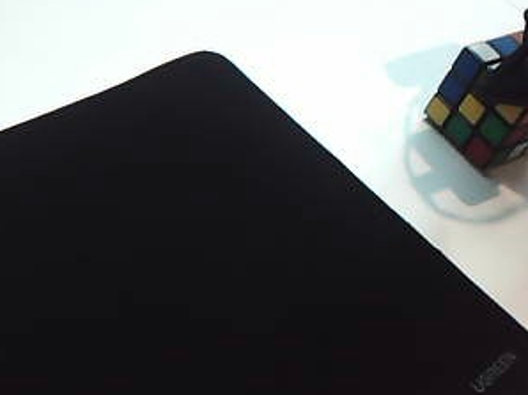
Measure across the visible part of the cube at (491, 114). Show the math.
Physical size ≈ 7.8 cm
Opposite edges: (461, 51), (513, 158)
Size in pixels = √((513 - 461)² + (158 - 51)²) = 119 px
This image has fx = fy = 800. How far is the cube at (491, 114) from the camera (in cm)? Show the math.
Depth = focal length × physical size / size in pixels = 800 × 7.8 / 119 = 52.4 cm
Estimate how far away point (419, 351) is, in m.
0.411
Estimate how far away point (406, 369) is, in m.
0.403
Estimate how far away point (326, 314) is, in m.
0.414
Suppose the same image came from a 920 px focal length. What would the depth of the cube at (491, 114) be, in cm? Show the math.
Depth = focal length × physical size / size in pixels = 920 × 7.8 / 119 = 60.3 cm
